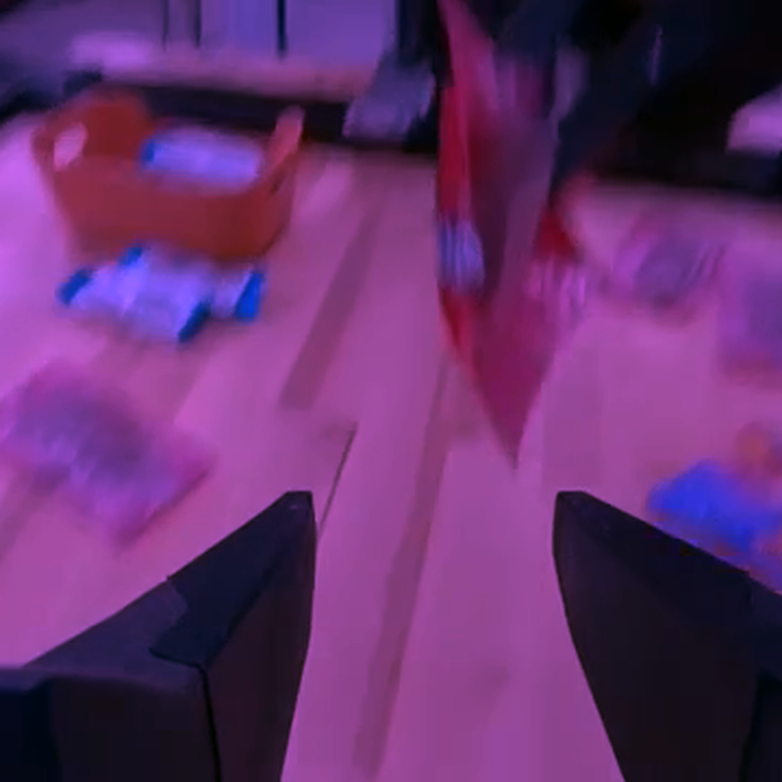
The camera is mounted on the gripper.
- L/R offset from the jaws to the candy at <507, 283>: Right 1.0 centimeters.
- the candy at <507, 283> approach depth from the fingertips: 0.9 centimeters.
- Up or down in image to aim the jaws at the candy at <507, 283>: Up.
